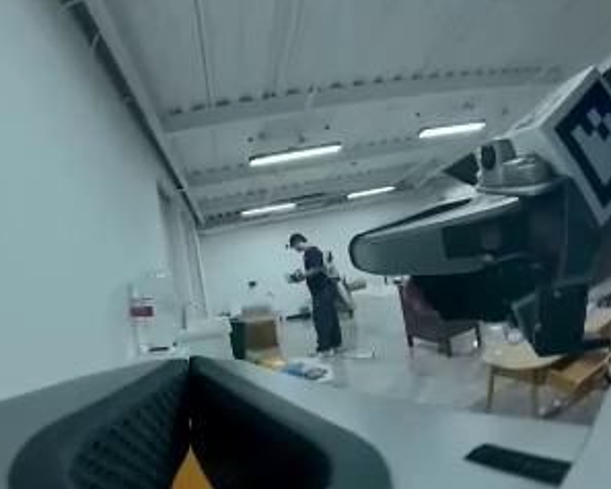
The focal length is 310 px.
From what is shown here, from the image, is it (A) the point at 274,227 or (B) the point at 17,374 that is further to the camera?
(A) the point at 274,227

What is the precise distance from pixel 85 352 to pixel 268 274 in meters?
3.071

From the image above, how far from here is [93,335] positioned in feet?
3.515

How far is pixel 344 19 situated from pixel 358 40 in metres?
0.281

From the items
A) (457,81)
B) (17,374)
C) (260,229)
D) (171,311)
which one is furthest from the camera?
(260,229)

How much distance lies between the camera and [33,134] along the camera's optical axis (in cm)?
69.9

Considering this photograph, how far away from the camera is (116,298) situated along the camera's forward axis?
4.372 ft

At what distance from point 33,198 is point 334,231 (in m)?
3.851

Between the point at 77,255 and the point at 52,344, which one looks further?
the point at 77,255

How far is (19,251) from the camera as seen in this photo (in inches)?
24.78

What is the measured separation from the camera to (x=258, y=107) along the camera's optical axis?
9.261ft

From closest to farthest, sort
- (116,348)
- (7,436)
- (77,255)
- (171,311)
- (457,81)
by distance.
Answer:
(7,436), (77,255), (116,348), (171,311), (457,81)

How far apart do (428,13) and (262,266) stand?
10.461ft

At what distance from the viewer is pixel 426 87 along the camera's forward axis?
10.059ft

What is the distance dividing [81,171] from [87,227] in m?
0.246

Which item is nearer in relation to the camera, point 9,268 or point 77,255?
point 9,268

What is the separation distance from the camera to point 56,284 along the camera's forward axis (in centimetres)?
82.2

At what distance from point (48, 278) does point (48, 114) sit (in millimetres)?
605

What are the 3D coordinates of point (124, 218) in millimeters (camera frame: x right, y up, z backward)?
(-980, 129, -1501)

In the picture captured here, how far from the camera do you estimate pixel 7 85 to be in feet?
1.776

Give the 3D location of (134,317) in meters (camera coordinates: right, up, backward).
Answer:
(-0.933, -0.445, -1.569)

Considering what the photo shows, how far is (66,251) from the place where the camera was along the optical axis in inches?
35.48

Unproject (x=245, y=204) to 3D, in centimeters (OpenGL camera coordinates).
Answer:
(-75.5, 51.9, -399.6)
